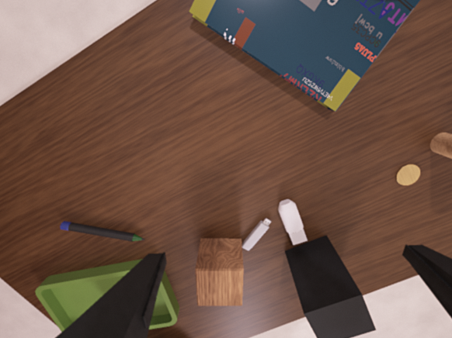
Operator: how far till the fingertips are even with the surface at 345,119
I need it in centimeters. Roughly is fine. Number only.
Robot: 14
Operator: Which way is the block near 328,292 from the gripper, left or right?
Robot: right
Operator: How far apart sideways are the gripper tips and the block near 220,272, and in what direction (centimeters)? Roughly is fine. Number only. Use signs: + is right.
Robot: -3
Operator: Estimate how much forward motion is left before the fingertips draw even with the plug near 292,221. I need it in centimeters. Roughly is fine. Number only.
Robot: 13
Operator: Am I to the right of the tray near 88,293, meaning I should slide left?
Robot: yes
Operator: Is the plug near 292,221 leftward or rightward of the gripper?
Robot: right
